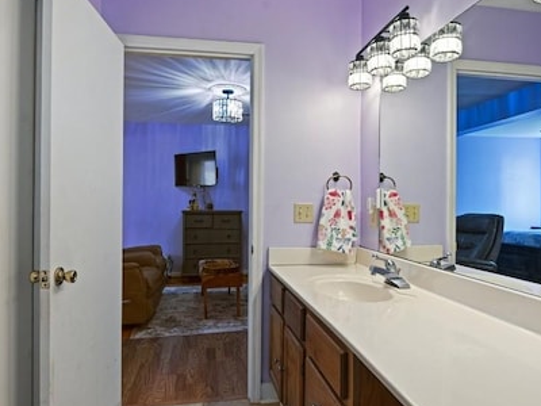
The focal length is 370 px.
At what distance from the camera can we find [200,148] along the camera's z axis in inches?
231

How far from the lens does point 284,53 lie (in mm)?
2185

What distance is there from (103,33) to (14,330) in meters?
1.31

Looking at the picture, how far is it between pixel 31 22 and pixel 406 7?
1613mm

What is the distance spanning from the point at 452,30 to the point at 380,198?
0.84m

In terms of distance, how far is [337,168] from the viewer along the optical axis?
2.23 metres

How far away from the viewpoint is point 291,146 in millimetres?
2183

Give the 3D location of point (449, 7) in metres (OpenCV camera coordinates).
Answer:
(0.75, -0.81, 1.53)

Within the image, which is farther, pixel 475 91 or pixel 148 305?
pixel 148 305

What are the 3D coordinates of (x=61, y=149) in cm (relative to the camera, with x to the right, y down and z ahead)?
(-76, -19, 136)

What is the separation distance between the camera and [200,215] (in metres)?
5.49

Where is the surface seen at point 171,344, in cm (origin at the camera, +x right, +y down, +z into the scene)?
(-80, 115, 297)

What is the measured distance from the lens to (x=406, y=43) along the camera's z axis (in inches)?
68.2

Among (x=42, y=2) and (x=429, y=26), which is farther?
(x=429, y=26)

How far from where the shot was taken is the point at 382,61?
1.92m

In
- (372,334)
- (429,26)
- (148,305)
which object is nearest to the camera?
(372,334)

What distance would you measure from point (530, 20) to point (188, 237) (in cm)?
487

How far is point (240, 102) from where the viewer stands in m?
4.20

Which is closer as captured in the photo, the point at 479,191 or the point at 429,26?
the point at 479,191

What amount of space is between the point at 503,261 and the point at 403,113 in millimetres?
928

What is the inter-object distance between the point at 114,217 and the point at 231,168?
412cm

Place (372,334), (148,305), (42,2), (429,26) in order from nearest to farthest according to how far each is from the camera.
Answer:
1. (372,334)
2. (42,2)
3. (429,26)
4. (148,305)

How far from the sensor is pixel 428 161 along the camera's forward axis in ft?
5.59
